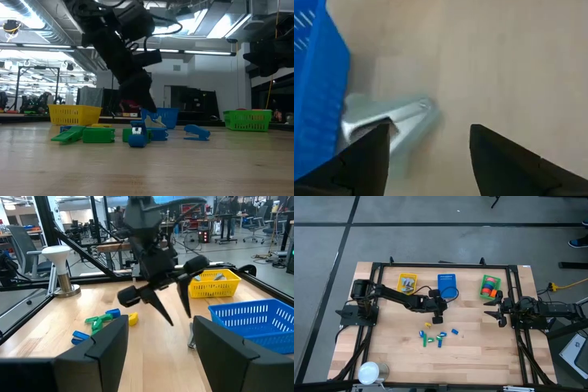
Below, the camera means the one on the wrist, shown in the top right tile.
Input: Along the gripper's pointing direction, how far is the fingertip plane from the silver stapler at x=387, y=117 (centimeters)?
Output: about 4.3cm
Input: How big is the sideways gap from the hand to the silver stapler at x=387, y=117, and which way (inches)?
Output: left: 0.8in
